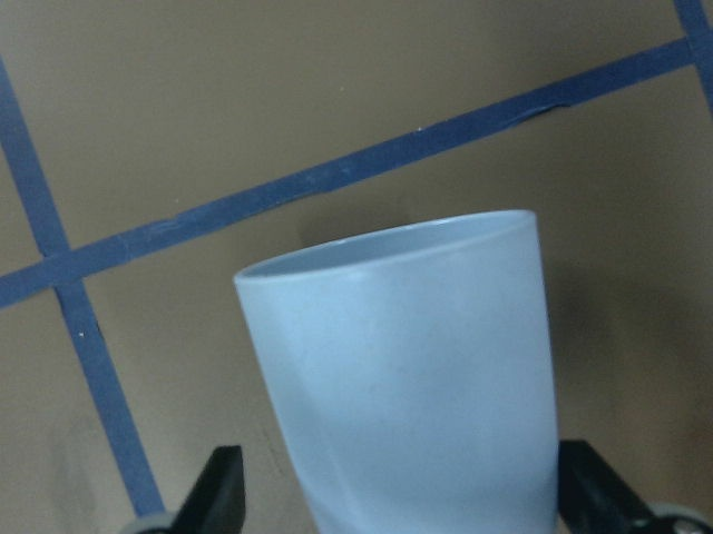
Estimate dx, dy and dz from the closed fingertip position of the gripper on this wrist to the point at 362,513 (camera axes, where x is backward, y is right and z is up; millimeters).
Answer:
(36, -11, -1)

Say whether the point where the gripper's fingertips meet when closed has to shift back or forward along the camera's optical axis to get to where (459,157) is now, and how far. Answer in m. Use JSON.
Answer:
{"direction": "forward", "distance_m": 0.019}

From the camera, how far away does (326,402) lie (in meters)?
0.12

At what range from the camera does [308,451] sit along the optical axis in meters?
0.13

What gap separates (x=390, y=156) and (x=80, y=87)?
0.350 ft

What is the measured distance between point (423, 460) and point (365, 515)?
22 mm

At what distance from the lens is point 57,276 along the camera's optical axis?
0.17 meters

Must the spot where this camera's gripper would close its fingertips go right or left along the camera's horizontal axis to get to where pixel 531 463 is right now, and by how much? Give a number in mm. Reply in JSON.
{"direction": "right", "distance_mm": 30}

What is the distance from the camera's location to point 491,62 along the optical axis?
0.18 m

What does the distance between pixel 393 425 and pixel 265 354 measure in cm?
3.8

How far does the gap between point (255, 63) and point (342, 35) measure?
1.23 inches

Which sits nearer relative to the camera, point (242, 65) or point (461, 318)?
point (461, 318)

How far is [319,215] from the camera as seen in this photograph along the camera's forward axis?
17.8cm

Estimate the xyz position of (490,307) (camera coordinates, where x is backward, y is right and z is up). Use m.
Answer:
(-0.117, 0.030, -0.009)

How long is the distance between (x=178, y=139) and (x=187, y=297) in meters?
0.05

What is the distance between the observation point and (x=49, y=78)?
0.17 metres

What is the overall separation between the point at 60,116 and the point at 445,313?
0.480 feet

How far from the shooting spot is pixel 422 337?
112mm

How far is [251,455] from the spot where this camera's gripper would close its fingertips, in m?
0.05

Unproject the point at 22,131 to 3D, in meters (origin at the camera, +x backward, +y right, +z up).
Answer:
(-0.172, -0.112, 0.046)

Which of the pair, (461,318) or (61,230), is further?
(61,230)

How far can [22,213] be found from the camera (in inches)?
6.80

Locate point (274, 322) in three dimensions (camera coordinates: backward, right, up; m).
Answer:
(-0.124, -0.020, -0.013)

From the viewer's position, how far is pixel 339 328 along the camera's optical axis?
11.4 centimetres

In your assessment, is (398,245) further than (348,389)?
Yes
